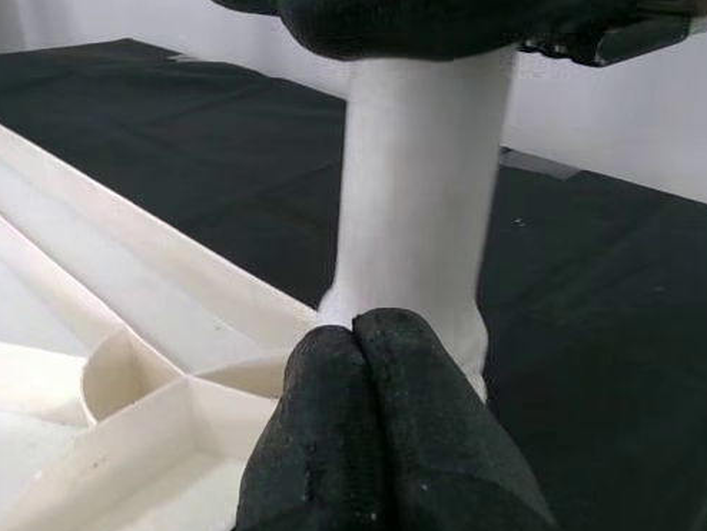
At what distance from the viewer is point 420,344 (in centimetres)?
7.9

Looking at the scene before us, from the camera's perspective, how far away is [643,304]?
0.332 meters

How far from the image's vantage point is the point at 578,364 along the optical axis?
0.282 m

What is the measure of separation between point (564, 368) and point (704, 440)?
61mm

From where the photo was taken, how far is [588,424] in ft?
0.811

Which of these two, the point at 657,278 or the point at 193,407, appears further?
the point at 657,278

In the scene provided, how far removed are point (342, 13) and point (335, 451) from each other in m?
0.059

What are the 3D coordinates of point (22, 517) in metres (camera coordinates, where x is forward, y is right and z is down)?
(0.148, -0.089, 0.068)

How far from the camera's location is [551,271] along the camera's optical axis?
358 mm

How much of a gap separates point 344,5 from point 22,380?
191 millimetres

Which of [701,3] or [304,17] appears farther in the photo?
[701,3]

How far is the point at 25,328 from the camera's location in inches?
10.14

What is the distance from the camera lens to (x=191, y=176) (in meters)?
0.464

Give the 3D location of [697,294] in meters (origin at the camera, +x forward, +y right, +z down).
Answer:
(0.345, 0.199, 0.017)

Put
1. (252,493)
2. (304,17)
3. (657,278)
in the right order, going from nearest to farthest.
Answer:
(252,493) < (304,17) < (657,278)

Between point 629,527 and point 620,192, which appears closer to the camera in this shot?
point 629,527

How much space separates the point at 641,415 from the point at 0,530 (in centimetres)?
24.3

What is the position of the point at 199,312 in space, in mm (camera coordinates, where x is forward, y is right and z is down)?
(265, -71, 22)

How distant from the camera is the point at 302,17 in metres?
0.084

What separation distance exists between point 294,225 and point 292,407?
33.0 cm

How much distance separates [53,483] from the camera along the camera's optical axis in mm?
153

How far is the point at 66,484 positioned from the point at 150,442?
2.6 cm

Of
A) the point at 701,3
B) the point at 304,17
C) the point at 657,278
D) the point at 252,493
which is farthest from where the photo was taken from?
the point at 657,278
